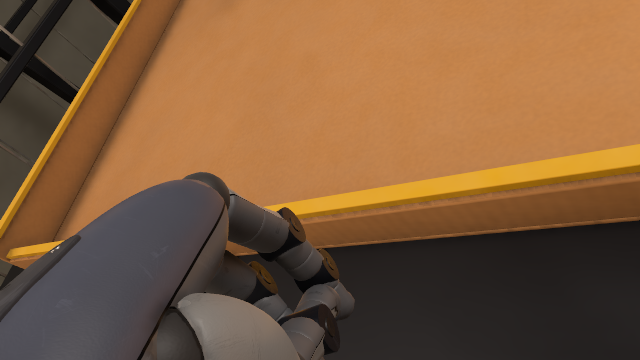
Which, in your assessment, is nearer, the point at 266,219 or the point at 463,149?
the point at 266,219

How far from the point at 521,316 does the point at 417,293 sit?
77 millimetres

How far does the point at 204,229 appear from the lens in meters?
0.117

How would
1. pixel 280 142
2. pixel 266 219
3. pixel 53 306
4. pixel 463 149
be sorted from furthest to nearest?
pixel 280 142, pixel 463 149, pixel 266 219, pixel 53 306

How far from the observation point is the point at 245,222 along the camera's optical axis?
0.152 meters

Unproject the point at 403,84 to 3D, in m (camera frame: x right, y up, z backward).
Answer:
(0.086, 0.098, -0.487)

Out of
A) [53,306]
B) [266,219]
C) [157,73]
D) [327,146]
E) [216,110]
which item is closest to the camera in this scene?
[53,306]

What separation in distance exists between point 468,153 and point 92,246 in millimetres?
342

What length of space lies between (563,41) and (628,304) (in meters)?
0.225

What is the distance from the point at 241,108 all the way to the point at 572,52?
41.9 centimetres

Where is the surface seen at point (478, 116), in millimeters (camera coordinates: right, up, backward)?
(136, 55, -407)

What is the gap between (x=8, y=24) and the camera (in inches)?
69.64

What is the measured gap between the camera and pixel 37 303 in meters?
0.082

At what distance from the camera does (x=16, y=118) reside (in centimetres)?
201.0

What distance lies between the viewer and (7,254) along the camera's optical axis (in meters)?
0.744

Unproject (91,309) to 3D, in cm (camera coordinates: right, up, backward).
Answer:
(-4.0, -2.2, -8.2)

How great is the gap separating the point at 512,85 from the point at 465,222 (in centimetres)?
14.1

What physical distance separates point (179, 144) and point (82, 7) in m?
2.035

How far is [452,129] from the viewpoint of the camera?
41.7 centimetres

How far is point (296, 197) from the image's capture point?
1.613ft

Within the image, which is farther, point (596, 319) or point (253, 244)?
point (596, 319)

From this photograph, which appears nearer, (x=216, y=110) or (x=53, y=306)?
(x=53, y=306)

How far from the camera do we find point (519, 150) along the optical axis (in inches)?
14.40
